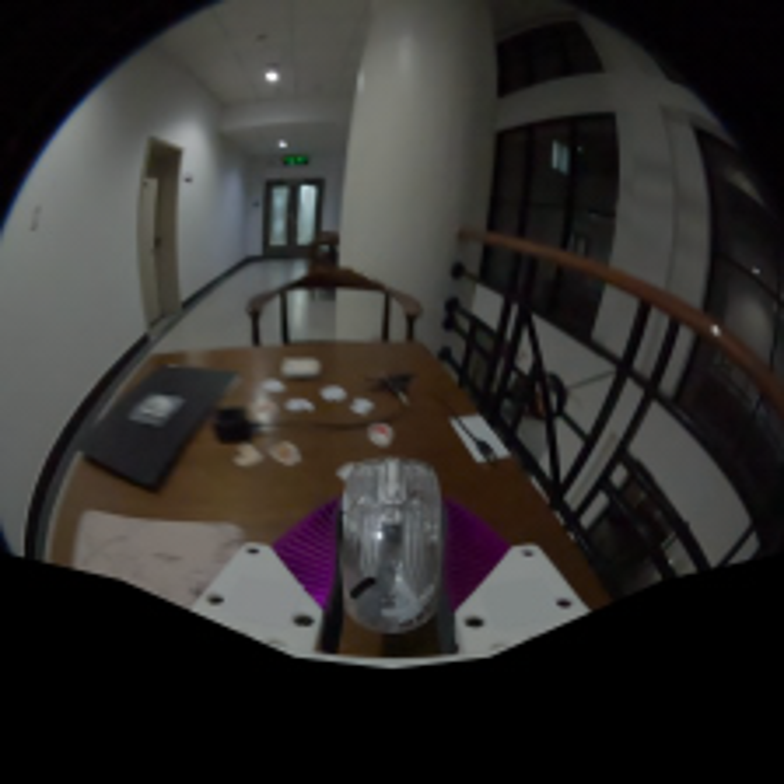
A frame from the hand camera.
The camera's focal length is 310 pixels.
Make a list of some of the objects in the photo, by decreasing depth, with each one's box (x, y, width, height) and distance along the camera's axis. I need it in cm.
wooden chair: [245, 266, 179, 80], 129.1 cm
white case: [280, 357, 42, 21], 57.4 cm
white card: [322, 385, 24, 17], 53.2 cm
white card: [350, 399, 24, 17], 50.7 cm
white card: [452, 416, 59, 46], 49.0 cm
small round sticker: [368, 424, 24, 24], 44.9 cm

